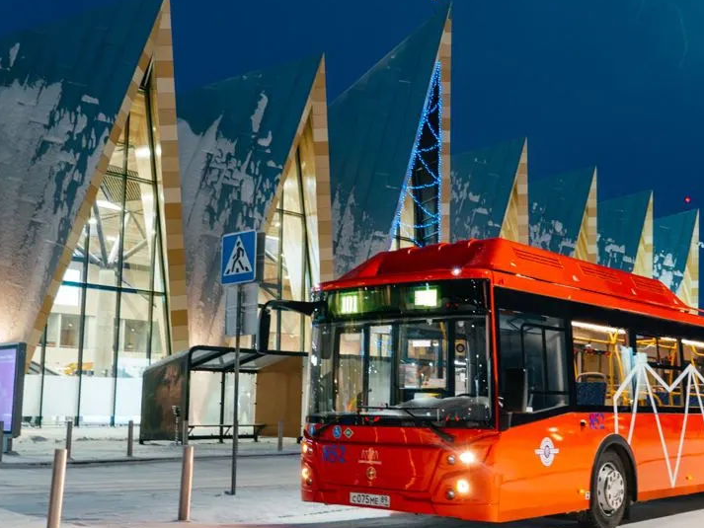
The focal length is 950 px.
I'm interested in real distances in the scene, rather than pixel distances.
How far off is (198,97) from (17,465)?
75.7ft

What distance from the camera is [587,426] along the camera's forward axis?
1000 cm

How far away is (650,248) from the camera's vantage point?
62.6m

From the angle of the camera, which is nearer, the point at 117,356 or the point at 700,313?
the point at 700,313

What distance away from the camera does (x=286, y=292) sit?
36702mm

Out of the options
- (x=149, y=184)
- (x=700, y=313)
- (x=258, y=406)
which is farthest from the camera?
(x=149, y=184)

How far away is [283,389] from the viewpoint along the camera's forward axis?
27814 millimetres

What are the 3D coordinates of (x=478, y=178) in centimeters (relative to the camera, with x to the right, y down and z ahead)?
(675, -459, 5037)

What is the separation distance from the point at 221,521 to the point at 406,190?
98.6 feet

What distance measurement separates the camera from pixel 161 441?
83.5ft

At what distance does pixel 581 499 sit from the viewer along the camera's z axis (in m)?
9.88

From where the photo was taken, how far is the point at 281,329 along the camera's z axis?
3621 cm

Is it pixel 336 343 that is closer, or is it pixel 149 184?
pixel 336 343

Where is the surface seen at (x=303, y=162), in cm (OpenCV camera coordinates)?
(-193, -408, 3803)

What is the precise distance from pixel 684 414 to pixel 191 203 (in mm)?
24767

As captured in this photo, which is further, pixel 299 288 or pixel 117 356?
pixel 299 288

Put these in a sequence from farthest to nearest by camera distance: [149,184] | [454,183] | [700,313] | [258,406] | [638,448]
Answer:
[454,183] > [149,184] > [258,406] > [700,313] > [638,448]

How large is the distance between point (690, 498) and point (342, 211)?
2609cm

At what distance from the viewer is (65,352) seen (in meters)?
30.1

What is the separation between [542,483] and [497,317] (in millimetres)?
1726

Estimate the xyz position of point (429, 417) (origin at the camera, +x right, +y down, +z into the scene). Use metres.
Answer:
(0.73, 1.46, 9.01)

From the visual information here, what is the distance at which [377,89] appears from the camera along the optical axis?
139 feet

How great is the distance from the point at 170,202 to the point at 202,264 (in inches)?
97.3
